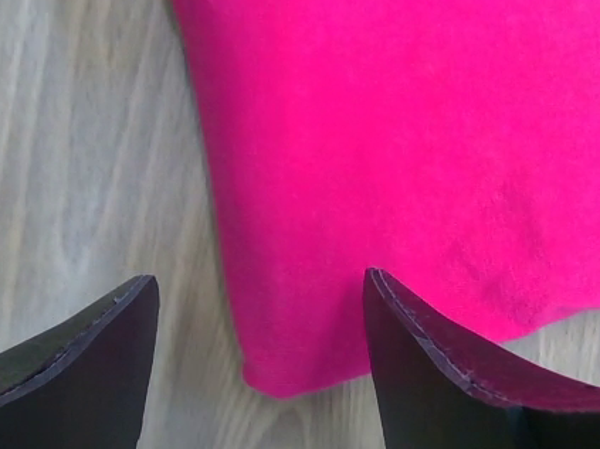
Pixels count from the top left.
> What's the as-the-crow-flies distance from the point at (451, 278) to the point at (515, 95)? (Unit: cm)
5.9
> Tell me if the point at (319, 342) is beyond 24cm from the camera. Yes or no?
no
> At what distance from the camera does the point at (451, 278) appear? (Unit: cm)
17.4
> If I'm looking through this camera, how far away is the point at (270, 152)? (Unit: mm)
163
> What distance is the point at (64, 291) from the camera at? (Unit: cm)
17.5
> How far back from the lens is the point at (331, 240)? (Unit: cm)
16.9
